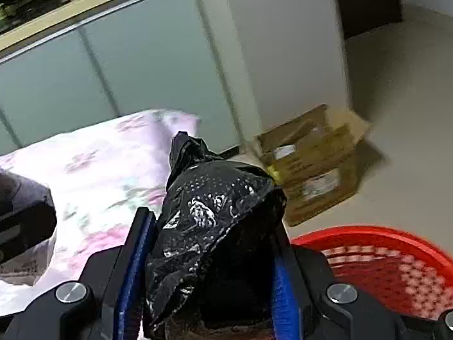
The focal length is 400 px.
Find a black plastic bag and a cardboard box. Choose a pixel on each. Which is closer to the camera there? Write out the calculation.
Black plastic bag: at (212, 259), depth ≈ 9.1 cm
Cardboard box: at (312, 152), depth ≈ 107.0 cm
Compare the depths: 9.1 < 107.0
Closer to the camera: black plastic bag
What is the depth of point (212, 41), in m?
1.29
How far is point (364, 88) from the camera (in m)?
1.67
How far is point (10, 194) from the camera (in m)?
0.16
